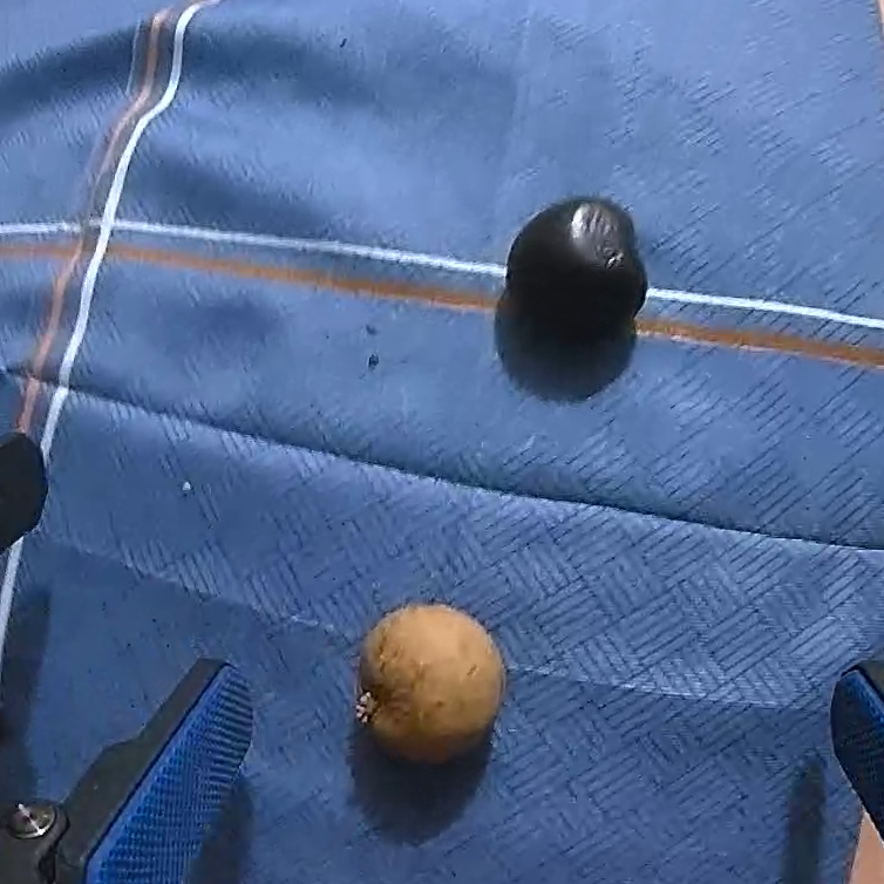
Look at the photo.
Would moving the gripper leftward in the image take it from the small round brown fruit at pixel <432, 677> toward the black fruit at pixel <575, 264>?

no

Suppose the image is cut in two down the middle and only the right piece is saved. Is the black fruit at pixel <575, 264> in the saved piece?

yes

